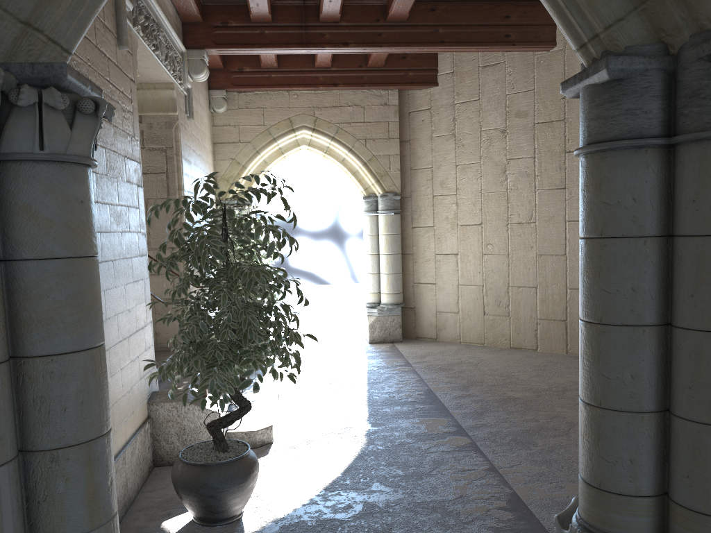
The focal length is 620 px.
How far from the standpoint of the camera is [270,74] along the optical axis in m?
6.78

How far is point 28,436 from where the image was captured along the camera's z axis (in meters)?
1.49

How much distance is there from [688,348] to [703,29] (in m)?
0.77

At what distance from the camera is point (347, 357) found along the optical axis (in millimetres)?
6540

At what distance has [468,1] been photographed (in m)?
5.45

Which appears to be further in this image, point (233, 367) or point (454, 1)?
point (454, 1)

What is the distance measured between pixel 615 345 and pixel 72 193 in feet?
4.72

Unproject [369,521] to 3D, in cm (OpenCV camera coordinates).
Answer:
(6, 104, 283)

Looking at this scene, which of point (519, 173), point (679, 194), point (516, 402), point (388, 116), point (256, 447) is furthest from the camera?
point (388, 116)

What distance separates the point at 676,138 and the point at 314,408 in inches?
141

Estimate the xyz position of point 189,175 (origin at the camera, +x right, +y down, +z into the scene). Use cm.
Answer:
(-143, -104, 532)

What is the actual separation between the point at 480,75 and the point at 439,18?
52.7 inches

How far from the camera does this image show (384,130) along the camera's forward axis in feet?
23.3

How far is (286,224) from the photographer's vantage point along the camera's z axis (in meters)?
8.94

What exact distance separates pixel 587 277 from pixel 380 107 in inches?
228

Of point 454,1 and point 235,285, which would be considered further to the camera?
point 454,1

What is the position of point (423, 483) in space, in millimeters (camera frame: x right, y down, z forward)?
(356, 989, 3231)

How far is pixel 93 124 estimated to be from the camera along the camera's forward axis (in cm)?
153

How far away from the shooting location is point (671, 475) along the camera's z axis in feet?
5.32

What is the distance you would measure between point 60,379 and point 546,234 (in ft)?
18.4

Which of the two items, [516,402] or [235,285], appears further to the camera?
[516,402]

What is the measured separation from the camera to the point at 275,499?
3.10 meters

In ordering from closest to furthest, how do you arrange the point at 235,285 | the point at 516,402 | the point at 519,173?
1. the point at 235,285
2. the point at 516,402
3. the point at 519,173
